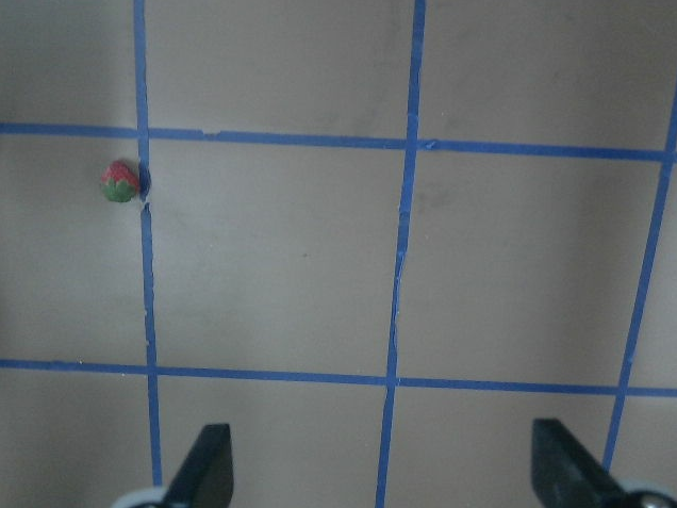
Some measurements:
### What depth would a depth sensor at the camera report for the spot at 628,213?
~465 mm.

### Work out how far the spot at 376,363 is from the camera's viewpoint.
~503 mm.

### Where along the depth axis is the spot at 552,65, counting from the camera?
~435 mm.

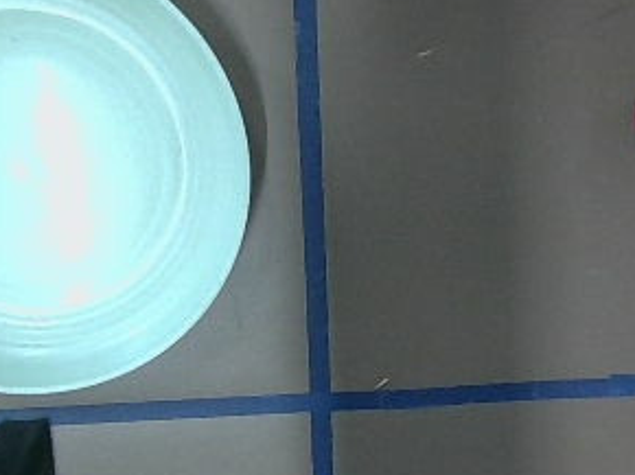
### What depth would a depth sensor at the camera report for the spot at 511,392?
~492 mm.

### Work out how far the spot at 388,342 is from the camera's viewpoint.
~482 mm.

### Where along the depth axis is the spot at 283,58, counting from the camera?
~440 mm.

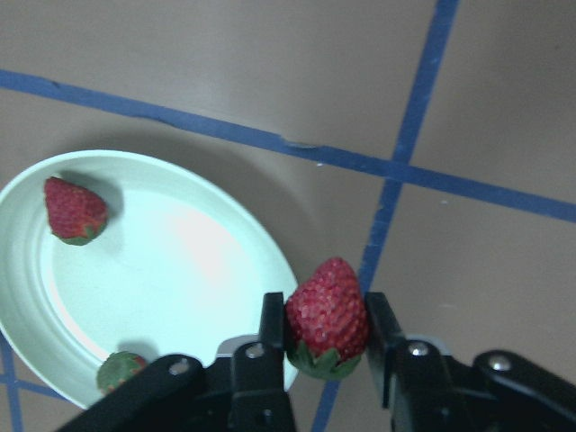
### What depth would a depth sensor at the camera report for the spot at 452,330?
~248 mm.

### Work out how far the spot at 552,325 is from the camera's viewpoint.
~241 mm.

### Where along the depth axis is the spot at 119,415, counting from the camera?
~87 mm.

